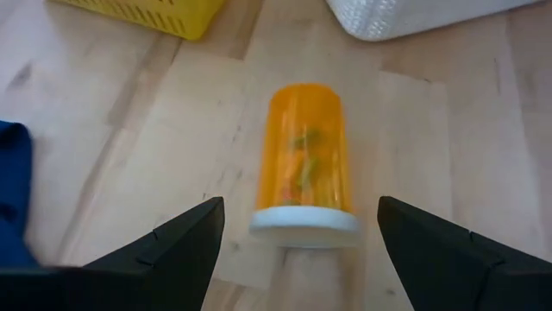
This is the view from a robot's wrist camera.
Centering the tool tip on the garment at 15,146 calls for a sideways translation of 15 centimeters left.
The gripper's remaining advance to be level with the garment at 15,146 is 4 centimeters.
